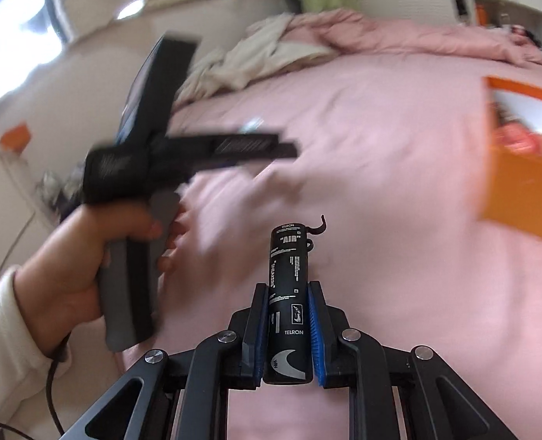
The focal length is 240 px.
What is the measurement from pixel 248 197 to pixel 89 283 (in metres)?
0.186

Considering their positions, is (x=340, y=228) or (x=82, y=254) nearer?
(x=82, y=254)

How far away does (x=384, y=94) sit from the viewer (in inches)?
14.69

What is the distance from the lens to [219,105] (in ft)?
2.497

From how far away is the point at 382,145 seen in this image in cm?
24.9

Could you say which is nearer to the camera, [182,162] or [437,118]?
[182,162]

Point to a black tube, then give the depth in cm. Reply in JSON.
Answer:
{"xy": [288, 294], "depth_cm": 10.4}

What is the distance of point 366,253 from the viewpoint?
15.9 centimetres

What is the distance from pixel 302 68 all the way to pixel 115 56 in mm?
793

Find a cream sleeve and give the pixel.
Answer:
(3, 352)

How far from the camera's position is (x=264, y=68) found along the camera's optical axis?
0.806 meters

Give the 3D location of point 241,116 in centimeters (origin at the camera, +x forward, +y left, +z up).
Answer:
(54.0, 7.5, 25.1)

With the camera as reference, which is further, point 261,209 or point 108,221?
point 261,209

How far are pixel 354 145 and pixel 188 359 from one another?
27.6 cm

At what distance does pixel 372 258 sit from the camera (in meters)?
0.154

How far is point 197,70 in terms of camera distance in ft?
2.847

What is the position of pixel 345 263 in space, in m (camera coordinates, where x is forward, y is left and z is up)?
(0.159, -0.052, -0.031)

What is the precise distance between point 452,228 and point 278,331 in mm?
145

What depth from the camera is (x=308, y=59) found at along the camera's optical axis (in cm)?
79.6

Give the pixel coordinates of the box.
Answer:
(539, 197)
